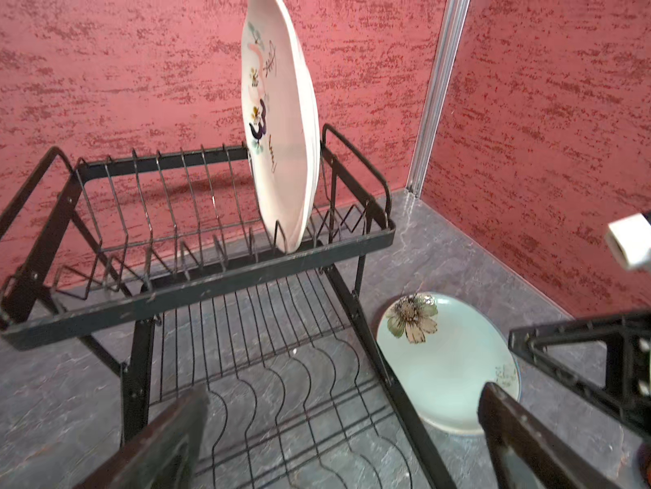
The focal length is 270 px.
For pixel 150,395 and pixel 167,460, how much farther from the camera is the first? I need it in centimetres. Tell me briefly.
It's 27.6 cm deeper.
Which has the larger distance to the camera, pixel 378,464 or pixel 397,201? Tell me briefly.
Pixel 397,201 sits farther back.
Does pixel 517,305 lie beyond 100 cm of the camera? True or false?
false
